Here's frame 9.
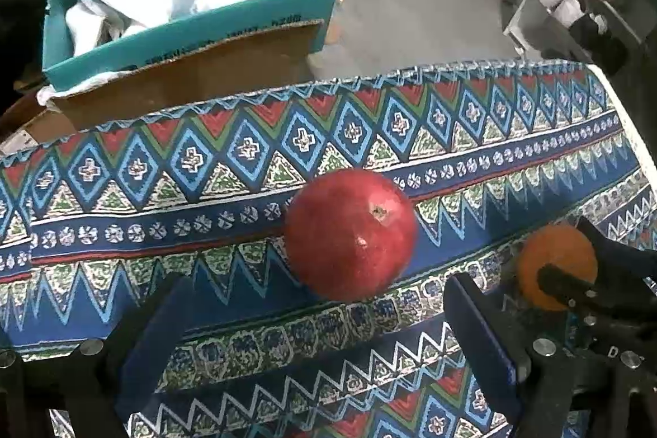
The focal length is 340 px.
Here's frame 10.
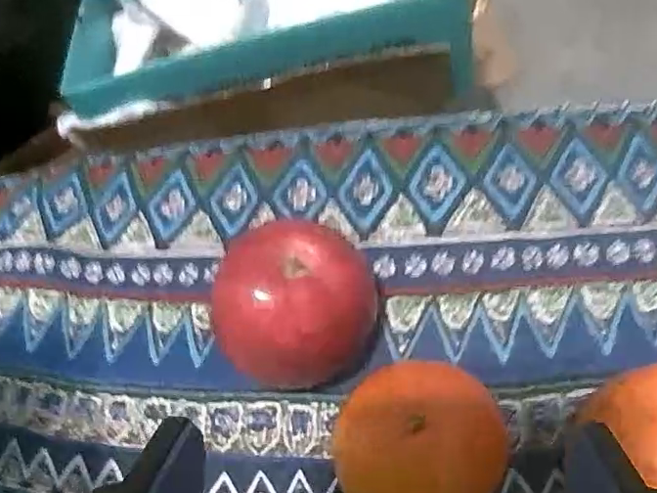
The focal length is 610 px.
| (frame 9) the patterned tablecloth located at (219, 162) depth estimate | 8.3 inches |
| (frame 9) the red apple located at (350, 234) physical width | 2.7 inches |
